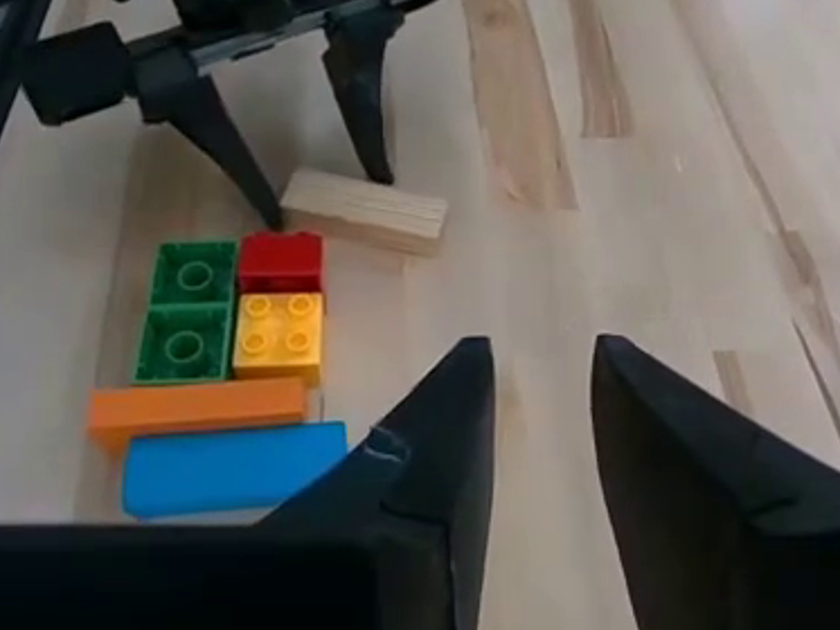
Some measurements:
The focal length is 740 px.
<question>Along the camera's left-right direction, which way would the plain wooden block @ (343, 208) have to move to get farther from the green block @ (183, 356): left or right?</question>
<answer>right</answer>
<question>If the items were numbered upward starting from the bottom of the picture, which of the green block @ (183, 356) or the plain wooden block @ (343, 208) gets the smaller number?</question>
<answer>the green block</answer>
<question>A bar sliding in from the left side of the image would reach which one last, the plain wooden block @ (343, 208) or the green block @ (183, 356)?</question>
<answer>the plain wooden block</answer>
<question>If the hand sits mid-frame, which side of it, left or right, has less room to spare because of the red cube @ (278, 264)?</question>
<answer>left</answer>
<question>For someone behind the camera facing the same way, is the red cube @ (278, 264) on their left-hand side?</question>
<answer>yes</answer>
